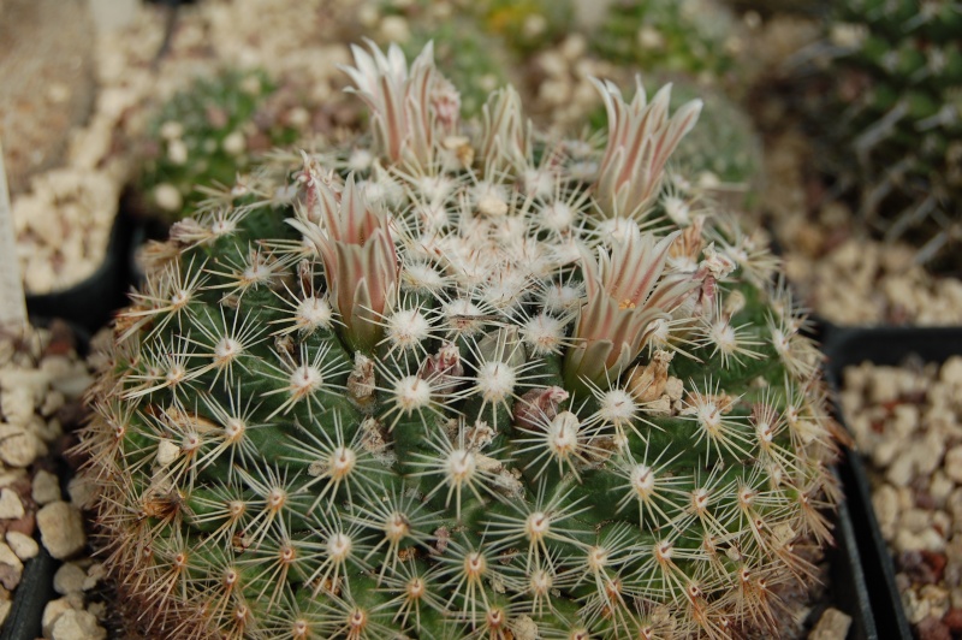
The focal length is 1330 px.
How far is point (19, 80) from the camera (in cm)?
23.1
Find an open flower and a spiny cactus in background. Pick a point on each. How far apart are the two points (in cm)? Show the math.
Open flower: at (351, 255), depth ~ 14.8 cm
Spiny cactus in background: at (711, 141), depth ~ 22.8 cm
Difference across the image ~ 5.9 cm
Depth difference = 22.8 - 14.8 = 8.0 cm
Distance = sqrt(difference across the image**2 + depth difference**2) = sqrt(5.9**2 + 8.0**2) = 9.9 cm
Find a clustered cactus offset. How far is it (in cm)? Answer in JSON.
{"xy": [208, 138], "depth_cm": 22.1}
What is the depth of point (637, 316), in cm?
14.9
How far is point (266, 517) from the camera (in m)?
0.15
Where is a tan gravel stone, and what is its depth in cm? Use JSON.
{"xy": [61, 529], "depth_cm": 17.2}
